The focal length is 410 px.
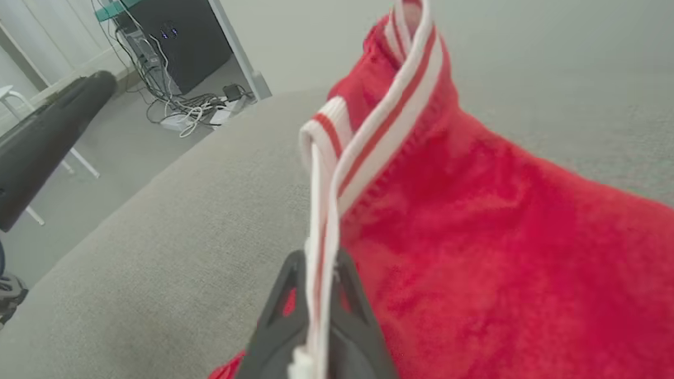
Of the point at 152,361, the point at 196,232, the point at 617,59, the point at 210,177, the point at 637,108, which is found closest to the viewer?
the point at 152,361

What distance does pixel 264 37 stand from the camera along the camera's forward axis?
1.01 m

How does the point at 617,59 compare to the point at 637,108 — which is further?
the point at 617,59

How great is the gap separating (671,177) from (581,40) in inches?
17.99

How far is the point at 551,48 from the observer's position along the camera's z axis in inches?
25.58

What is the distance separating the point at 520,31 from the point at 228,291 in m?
0.61

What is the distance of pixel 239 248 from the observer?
13.26 inches

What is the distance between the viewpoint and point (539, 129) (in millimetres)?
333

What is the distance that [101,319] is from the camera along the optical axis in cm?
33.2

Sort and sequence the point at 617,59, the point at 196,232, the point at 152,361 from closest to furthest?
1. the point at 152,361
2. the point at 196,232
3. the point at 617,59

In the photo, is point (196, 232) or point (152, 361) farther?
point (196, 232)

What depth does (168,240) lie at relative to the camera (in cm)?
39.7

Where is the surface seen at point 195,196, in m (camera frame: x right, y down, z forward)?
(-0.166, 0.007, 0.463)

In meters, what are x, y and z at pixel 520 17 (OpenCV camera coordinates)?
(0.275, -0.259, 0.652)

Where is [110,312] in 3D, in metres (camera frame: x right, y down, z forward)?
(-0.200, 0.108, 0.335)

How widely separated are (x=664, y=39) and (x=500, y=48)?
0.706ft

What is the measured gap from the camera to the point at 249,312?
271mm

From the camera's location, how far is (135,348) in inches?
11.31

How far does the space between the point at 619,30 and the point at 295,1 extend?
1.948ft

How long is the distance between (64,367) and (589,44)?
74.6cm

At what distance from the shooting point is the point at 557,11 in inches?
24.21

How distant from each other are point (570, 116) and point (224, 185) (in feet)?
1.11
